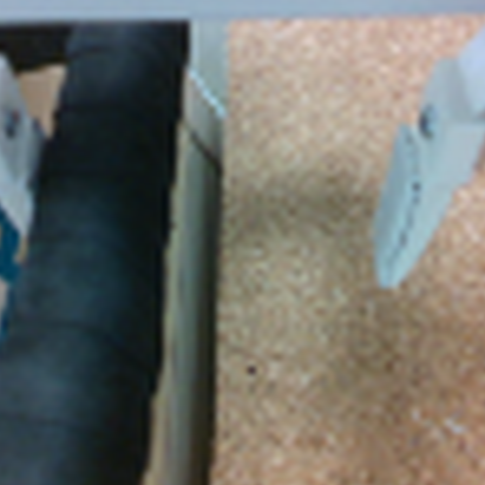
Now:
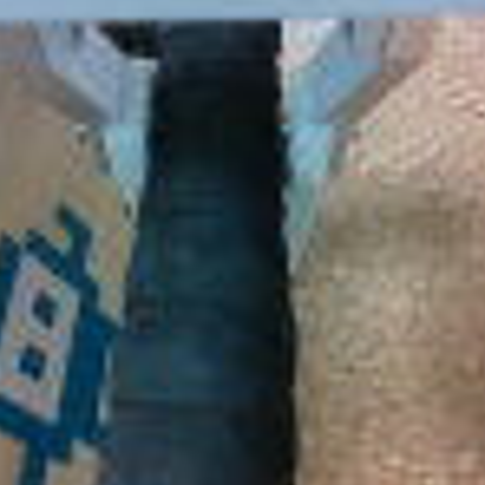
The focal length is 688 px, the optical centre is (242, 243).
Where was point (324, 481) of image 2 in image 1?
out of view
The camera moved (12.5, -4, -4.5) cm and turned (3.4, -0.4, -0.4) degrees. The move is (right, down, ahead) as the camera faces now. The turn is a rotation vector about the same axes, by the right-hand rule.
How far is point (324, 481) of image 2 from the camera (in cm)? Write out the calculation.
In image 1: out of view, so can't triangulate
Estimated depth ≈ 24.4 cm
